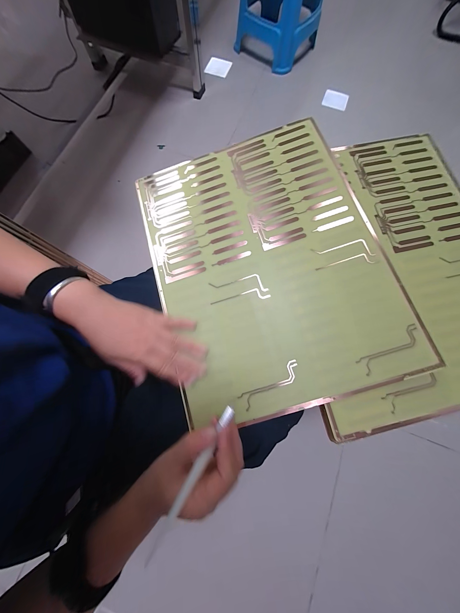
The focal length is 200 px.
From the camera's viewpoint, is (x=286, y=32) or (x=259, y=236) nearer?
(x=259, y=236)

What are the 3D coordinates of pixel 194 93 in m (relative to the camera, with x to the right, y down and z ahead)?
(-0.177, -1.073, 1.017)

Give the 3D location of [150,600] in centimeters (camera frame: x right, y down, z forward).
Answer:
(-37.7, 139.9, 96.1)

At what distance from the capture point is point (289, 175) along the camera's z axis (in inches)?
13.00

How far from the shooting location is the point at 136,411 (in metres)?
0.32

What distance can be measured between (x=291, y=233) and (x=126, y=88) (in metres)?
1.37

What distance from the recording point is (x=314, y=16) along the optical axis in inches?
39.04

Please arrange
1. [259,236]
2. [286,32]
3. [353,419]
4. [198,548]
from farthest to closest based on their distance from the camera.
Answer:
[198,548], [286,32], [259,236], [353,419]

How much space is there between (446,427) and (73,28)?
3204 mm

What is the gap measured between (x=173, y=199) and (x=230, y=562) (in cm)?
162.6

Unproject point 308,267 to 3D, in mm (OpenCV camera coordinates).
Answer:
(114, -57, 293)

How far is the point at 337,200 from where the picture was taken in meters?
0.31

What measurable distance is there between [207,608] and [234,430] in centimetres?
141.6

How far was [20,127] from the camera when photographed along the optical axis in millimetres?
883

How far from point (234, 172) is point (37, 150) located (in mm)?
1151

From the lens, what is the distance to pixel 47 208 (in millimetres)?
883

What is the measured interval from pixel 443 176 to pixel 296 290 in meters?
0.34

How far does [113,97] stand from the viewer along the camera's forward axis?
0.94 m

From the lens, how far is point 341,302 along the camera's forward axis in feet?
0.90

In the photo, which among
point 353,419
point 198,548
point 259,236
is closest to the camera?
point 353,419

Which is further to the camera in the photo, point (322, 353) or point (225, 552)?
point (225, 552)

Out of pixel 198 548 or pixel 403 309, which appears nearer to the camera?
pixel 403 309

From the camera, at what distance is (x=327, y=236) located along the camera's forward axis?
30.0 cm
